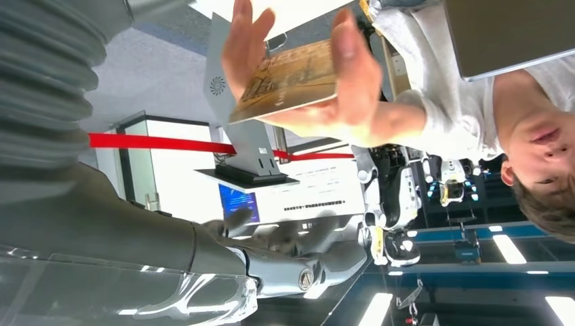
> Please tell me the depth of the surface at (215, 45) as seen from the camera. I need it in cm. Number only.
141.4
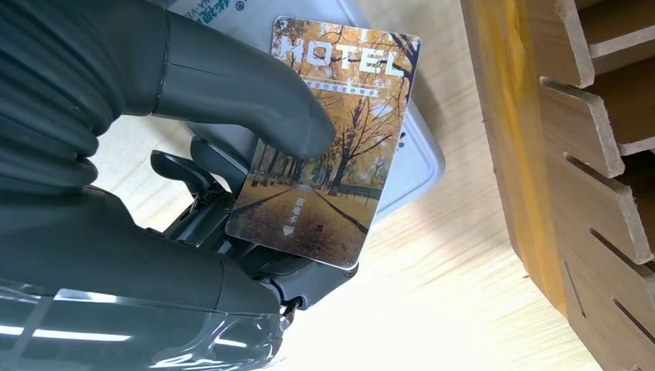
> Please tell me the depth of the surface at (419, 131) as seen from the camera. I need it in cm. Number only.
13.5
